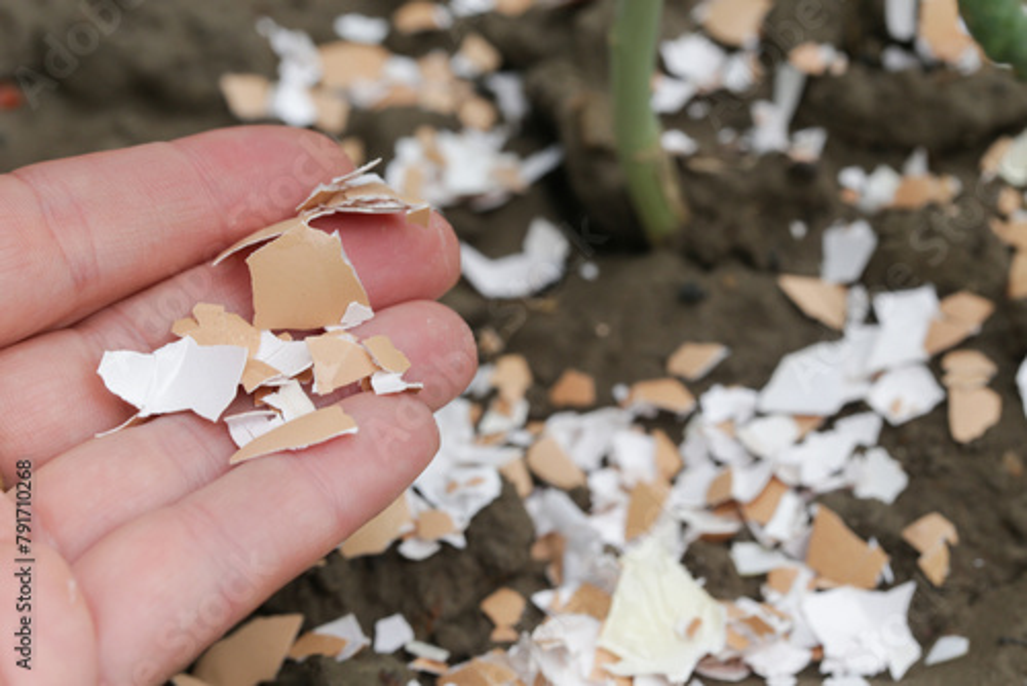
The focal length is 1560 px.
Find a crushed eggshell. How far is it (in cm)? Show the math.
Location: (175, 378)
Endpoints: (103, 378), (241, 376)
Span in pixels = √((241 - 103)² + (378 - 376)²) = 138 px
Real span ≈ 2.2 cm
Distance = focal length × real span / span in pixels = 1560 × 2.2 / 138 = 24.9 cm
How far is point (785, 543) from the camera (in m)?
0.277
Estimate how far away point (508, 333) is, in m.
0.319
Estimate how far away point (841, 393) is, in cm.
29.7
